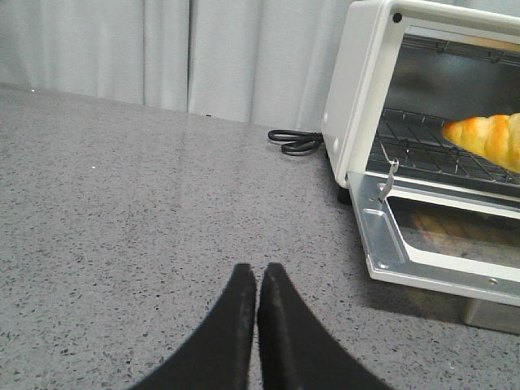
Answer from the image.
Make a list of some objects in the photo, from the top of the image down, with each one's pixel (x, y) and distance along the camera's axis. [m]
white toaster oven: [483, 106]; 0.544 m
yellow orange food item: [496, 138]; 0.370 m
black power cord: [297, 143]; 0.581 m

